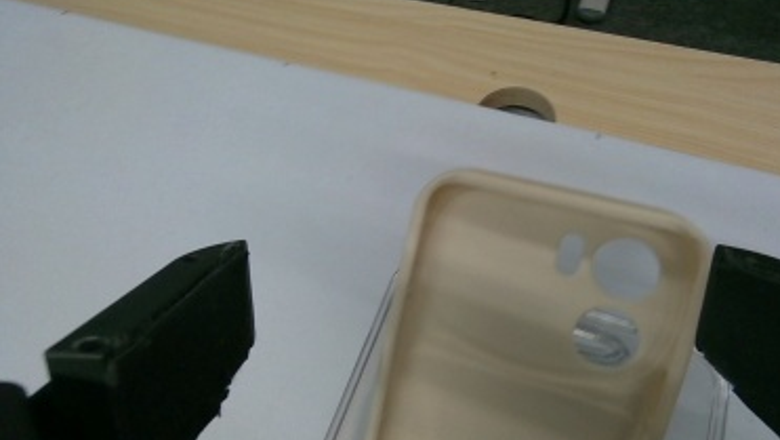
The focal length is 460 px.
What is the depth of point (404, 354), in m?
0.21
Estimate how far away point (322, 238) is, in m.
0.24
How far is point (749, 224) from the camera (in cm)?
20.7
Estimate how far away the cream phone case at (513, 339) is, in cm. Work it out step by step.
Real size ≈ 12.3 cm
Edge pixels: (391, 315), (681, 373)
Size in the image = √((681 − 391)² + (373 − 315)²) = 296 px
Depth = focal length × real size ÷ size in the image = 460 × 12.3 ÷ 296 = 19.1 cm
